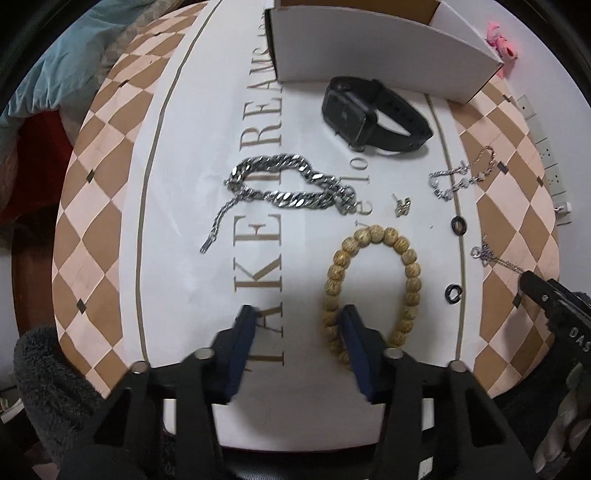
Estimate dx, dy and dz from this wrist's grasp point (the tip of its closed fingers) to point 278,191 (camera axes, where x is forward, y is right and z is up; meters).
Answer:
(0.002, -0.011, 0.070)

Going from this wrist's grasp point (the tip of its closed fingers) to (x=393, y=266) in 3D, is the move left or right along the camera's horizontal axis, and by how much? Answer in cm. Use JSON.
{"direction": "right", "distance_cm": 5.8}

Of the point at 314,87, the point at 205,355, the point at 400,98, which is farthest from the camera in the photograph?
the point at 314,87

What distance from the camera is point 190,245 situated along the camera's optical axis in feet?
0.427

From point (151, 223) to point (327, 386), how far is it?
0.157m

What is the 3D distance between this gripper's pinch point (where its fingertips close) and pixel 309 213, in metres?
0.057

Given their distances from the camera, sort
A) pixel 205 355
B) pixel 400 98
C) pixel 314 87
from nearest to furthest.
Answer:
pixel 205 355
pixel 400 98
pixel 314 87

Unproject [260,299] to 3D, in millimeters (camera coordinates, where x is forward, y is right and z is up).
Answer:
(127, -21, -28)

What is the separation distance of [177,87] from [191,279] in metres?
0.171

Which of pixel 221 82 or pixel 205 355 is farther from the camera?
pixel 221 82

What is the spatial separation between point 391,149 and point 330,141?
0.041m

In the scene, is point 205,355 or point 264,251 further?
point 264,251

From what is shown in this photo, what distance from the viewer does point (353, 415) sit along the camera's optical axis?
0.120 m

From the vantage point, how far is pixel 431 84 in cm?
12.5

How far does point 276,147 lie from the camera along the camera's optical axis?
13.5 cm

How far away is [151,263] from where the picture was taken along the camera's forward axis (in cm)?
13.0

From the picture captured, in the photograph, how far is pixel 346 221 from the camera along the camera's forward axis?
131 mm

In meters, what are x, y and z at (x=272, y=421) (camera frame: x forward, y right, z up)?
(0.120, -0.017, -0.115)

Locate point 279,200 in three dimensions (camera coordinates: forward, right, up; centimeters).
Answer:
(13.2, -1.0, 3.0)

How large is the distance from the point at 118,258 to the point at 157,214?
0.159ft

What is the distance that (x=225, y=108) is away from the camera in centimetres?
13.9

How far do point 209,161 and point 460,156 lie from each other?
0.189m

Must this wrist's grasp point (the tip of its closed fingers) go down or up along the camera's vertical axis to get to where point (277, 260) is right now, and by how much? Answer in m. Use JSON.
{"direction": "up", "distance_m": 0.029}

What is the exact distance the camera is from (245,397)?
12.2 cm

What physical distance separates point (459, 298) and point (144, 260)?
217 mm

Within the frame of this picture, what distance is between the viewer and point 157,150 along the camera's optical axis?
13.7 cm
